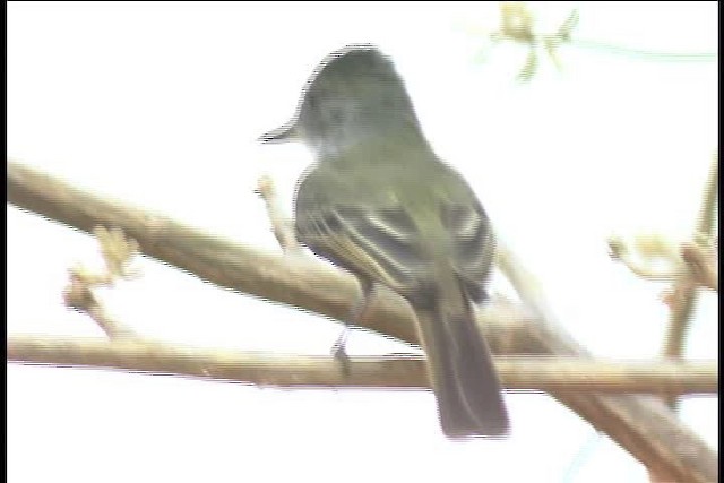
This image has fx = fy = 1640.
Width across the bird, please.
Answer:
1.8 inches
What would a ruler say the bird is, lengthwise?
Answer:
4.6 inches
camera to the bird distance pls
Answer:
18.1 inches
